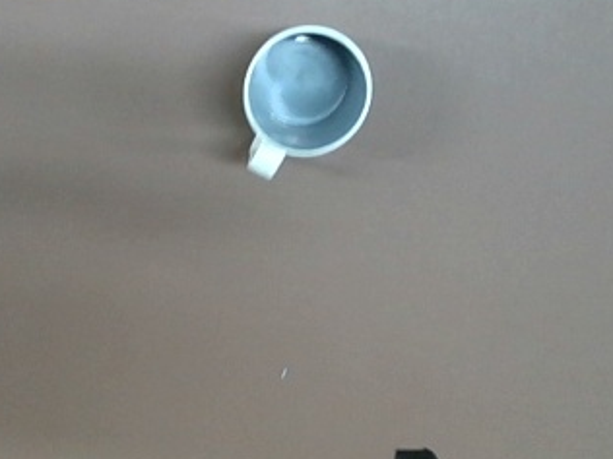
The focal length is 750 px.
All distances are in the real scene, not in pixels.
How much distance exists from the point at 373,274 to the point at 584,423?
0.733ft

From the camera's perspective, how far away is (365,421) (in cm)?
65.7

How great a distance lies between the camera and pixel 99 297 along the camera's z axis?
61.7 cm

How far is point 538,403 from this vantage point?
0.657 m

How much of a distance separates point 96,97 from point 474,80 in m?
0.289

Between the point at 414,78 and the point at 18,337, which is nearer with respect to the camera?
the point at 414,78

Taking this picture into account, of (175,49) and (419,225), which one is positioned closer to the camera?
(175,49)

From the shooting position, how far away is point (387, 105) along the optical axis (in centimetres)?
57.9

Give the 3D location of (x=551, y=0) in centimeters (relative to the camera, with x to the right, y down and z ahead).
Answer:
(17.8, -16.8, 56.0)

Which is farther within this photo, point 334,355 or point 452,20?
point 334,355

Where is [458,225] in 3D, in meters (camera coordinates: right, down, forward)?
(0.118, -0.004, 0.609)

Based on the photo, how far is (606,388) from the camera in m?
0.654

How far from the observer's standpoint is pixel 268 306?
0.624m

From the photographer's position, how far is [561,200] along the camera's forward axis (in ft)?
1.985

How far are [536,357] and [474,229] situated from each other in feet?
0.406

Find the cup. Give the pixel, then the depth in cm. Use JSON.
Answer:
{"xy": [309, 91], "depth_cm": 57.1}

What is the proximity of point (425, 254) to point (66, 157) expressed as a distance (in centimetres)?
29.7

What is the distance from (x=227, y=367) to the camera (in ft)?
2.096
